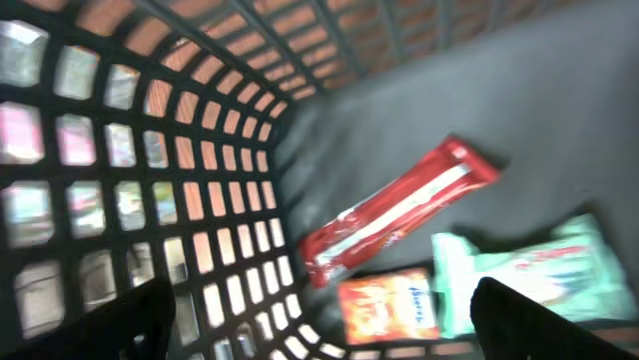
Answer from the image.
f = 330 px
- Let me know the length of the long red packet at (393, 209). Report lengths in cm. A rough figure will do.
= 17
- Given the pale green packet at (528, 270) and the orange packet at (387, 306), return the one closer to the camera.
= pale green packet
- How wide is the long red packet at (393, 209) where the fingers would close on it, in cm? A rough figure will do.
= 4
